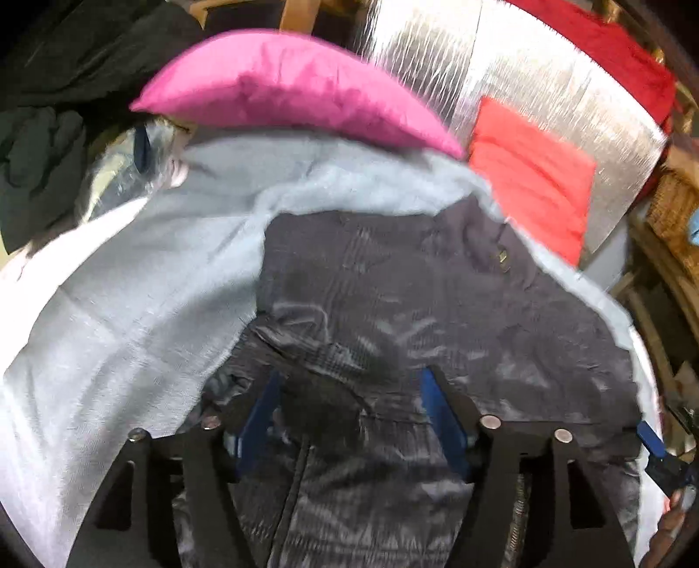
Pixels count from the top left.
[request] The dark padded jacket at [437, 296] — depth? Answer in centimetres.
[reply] Around 24.0 centimetres.
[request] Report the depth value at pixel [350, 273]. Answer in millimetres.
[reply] It's 227 millimetres away.
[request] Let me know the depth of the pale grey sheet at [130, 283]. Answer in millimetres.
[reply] Roughly 193 millimetres from the viewpoint.
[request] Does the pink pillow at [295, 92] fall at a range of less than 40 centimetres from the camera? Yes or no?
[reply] yes
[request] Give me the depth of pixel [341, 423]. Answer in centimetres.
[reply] 14.7 centimetres, roughly.
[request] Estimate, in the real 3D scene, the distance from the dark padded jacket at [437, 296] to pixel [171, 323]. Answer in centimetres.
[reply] Just about 23.2 centimetres.
